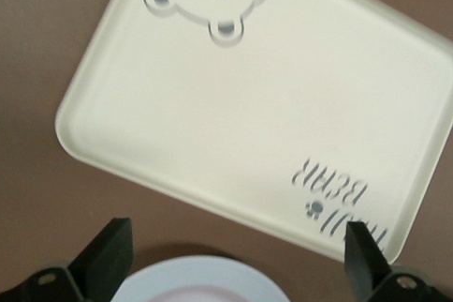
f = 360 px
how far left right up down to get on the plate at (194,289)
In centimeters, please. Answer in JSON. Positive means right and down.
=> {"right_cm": -5.5, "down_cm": 13.1}
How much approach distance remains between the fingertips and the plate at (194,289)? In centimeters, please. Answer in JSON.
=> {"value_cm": 17.1}
